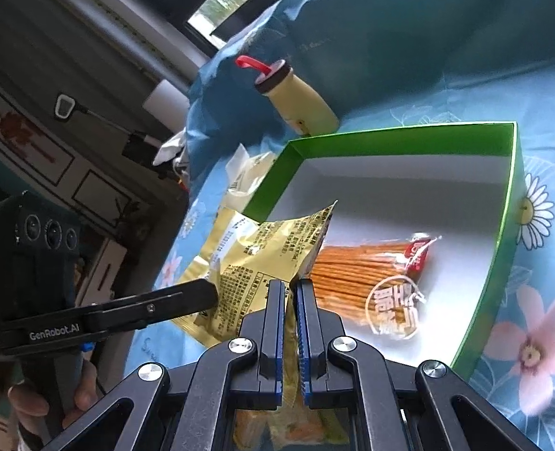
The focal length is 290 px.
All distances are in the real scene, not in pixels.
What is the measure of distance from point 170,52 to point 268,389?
1.46 m

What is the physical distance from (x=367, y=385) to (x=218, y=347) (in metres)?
0.04

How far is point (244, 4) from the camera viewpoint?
1003 millimetres

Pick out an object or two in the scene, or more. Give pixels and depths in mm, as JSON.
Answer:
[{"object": "yellow bag", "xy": [262, 262], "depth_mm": 138}]

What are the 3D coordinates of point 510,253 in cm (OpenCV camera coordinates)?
(15.2, 2.1, 14.7)

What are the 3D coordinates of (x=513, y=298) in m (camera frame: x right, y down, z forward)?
(0.162, 0.053, 0.149)

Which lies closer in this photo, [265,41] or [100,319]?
[100,319]

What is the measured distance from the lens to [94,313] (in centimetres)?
11.8

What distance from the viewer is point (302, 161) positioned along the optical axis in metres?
0.37

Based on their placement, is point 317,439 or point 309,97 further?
point 309,97

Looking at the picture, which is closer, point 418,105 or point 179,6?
point 418,105

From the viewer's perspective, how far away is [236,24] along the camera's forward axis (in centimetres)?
110.6

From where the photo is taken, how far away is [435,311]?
0.626 ft

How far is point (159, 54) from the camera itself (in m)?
1.14

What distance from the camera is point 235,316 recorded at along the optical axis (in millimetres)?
144

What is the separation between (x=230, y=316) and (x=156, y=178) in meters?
2.15

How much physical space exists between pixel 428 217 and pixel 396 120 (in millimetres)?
162

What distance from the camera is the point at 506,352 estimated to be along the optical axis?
0.437ft
